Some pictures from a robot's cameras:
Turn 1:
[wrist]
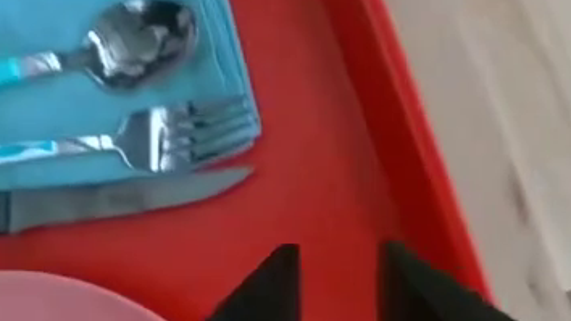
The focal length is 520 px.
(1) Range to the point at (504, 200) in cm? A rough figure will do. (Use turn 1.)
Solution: 23 centimeters
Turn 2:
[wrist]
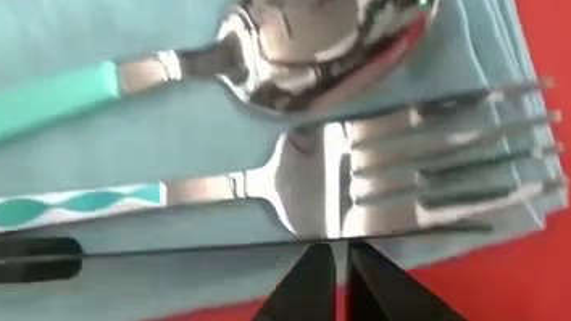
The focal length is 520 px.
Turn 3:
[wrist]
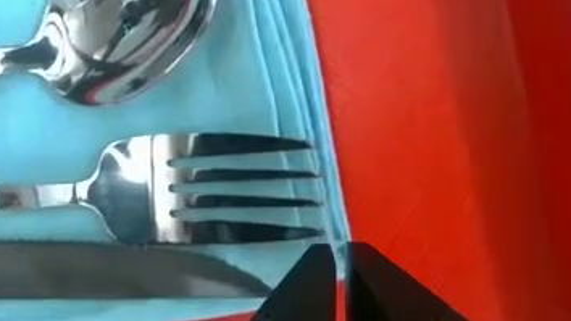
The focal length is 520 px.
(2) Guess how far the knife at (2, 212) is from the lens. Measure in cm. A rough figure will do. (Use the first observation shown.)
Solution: 23 centimeters
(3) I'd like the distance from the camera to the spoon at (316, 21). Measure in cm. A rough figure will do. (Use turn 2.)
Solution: 13 centimeters
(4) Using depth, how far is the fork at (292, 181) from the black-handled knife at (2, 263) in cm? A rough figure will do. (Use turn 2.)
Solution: 9 centimeters
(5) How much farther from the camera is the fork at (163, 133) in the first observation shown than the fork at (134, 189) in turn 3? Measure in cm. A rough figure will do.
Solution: 10 centimeters
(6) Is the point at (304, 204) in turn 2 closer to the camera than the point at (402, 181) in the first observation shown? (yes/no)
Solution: Yes
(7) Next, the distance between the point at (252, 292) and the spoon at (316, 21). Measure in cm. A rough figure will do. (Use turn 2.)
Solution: 7 centimeters
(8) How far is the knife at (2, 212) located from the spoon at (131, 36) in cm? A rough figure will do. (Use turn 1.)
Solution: 10 centimeters
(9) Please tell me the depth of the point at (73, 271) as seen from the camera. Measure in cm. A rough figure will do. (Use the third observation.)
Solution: 14 centimeters
